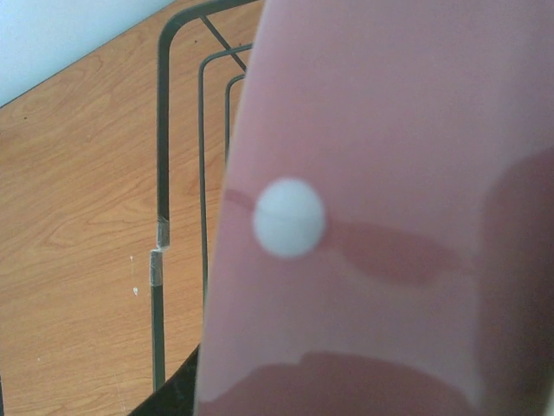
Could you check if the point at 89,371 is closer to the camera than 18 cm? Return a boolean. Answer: False
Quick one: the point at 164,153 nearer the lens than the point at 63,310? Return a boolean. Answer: True
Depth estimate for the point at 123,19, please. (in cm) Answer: Approximately 38.3 cm.
